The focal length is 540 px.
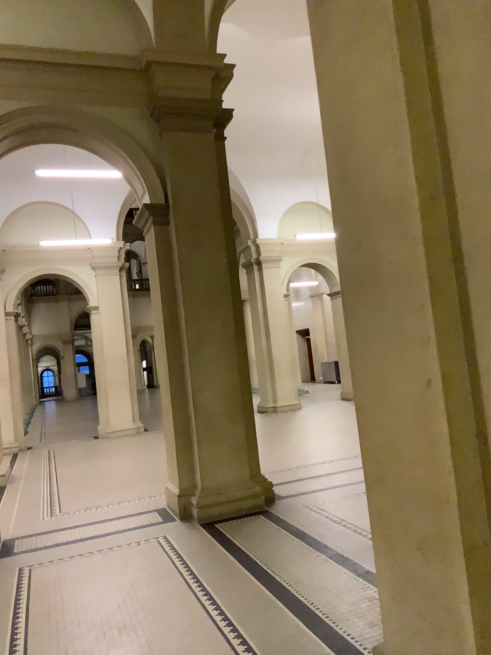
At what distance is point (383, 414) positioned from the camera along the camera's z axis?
6.56 ft

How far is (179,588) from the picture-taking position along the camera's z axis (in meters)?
3.69

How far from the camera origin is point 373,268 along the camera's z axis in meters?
1.99

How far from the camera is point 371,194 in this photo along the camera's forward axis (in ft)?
6.47

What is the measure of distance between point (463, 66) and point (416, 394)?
1.03m

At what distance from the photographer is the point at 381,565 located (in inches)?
82.3

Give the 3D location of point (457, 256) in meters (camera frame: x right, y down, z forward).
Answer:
(0.68, -0.20, 1.73)

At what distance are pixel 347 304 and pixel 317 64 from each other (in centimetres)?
99

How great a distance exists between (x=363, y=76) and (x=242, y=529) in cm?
392

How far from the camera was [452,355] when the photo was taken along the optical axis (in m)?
1.73

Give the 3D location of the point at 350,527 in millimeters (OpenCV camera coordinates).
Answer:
(884, 1722, 4527)

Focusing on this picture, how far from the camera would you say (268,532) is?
461 centimetres

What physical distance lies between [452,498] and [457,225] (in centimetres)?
86

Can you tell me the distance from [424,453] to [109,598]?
278cm

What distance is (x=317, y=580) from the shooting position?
11.7ft

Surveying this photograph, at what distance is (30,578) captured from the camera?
4.20 meters

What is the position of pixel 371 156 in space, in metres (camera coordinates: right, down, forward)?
(0.45, -0.59, 1.95)

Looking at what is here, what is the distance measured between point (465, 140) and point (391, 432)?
101cm
